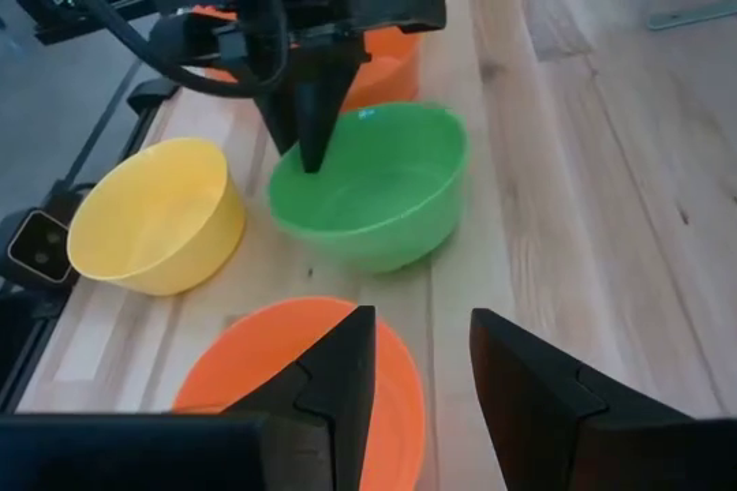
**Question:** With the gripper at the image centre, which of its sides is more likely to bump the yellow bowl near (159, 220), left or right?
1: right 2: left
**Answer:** 2

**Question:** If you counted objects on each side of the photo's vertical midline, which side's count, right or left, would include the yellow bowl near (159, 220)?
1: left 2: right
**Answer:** 1

